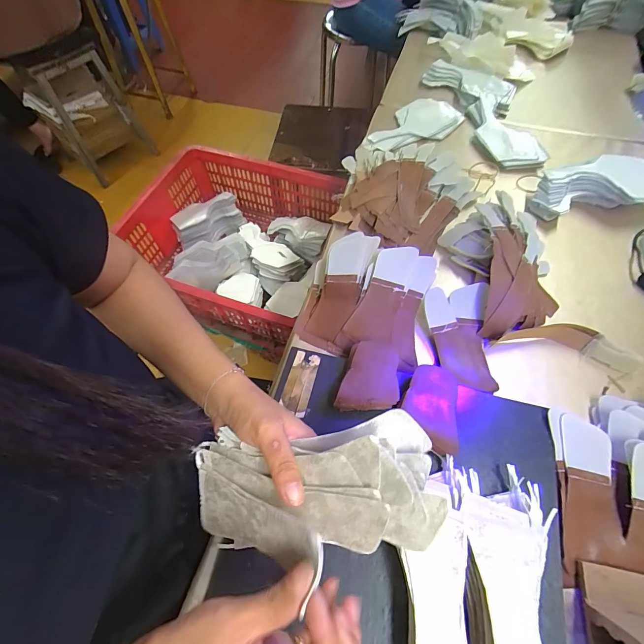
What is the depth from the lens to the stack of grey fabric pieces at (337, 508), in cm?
26.0
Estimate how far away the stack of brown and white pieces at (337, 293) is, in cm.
46.4
